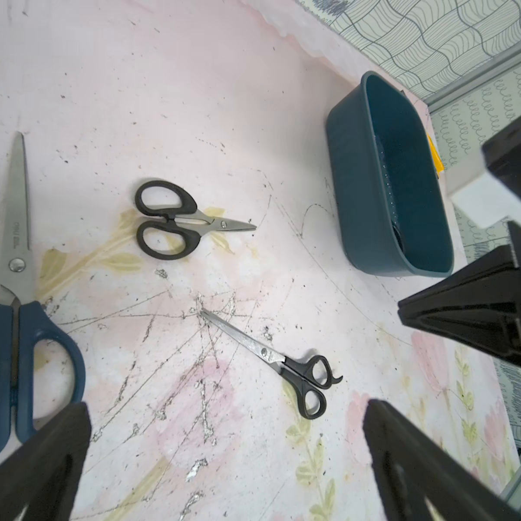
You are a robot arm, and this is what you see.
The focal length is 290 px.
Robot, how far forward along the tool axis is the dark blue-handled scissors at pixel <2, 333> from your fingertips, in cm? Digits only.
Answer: 5.5
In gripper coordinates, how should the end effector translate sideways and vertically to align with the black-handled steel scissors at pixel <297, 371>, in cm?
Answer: 6.4 to the right and 12.1 down
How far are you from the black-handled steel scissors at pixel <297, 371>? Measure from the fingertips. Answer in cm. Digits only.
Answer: 18.9
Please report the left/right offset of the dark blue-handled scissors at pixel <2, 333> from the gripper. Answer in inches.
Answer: 4.6 to the left
